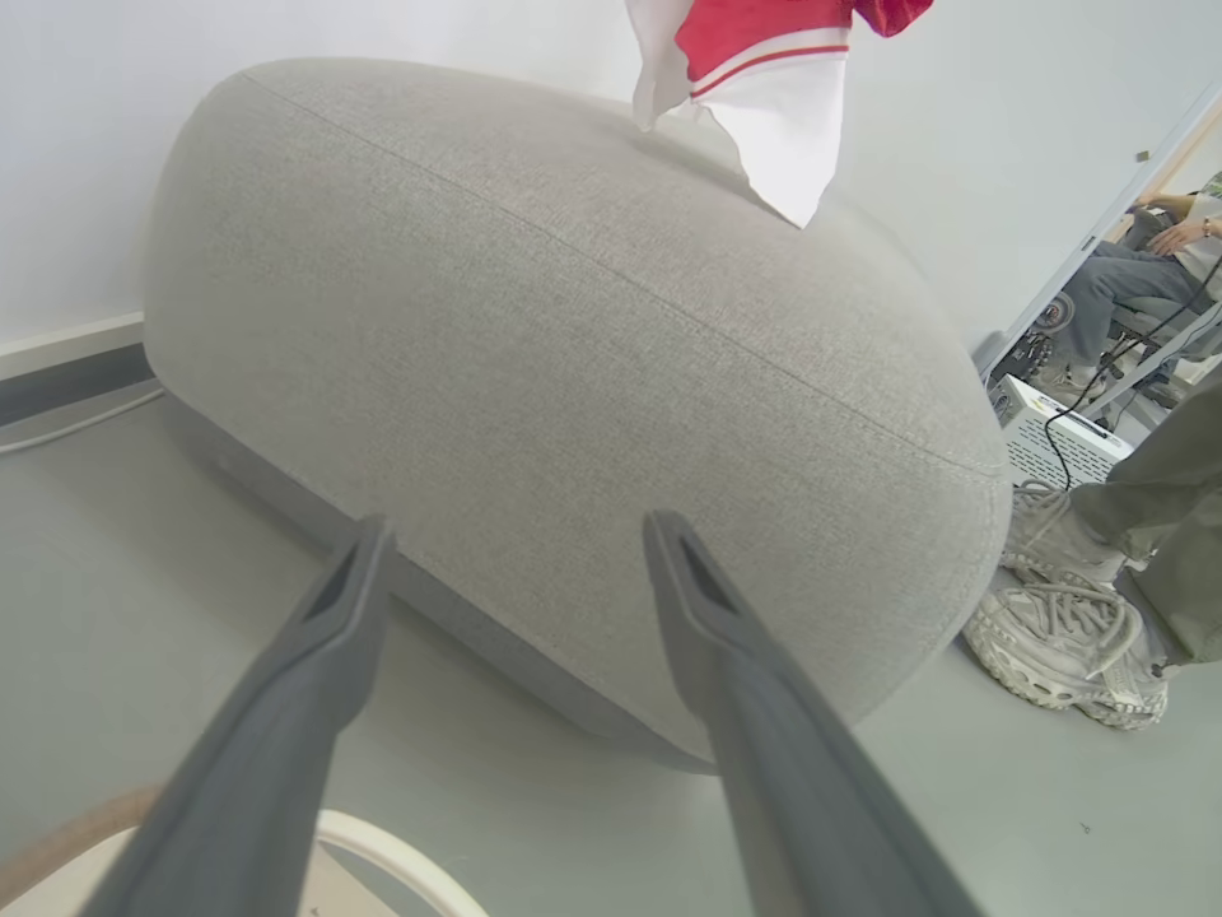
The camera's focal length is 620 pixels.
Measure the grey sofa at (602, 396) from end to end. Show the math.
Physical size ≈ 52.2 cm
Endpoints: (195, 112), (951, 639)
Size in pixels = sqrt((951 - 195)^2 + (639 - 112)^2) = 922 px
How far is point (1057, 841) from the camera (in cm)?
61.2
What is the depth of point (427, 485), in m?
0.373
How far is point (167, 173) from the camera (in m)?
0.380
